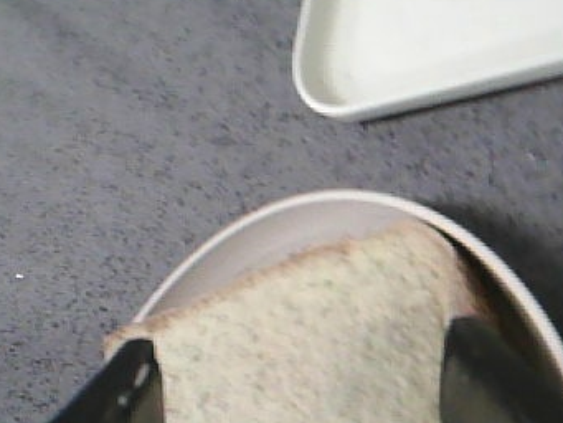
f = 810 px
Depth reading at point <2, 189>, in centimeters?
44.9
Point <2, 78> is further than point <525, 142> by how much, in centimeters?
29.1
Taking 68 cm as the threshold, is point <2, 339> beyond it from the camera?
No
What distance separates point <251, 408> from the camera, in centimeters?
20.3
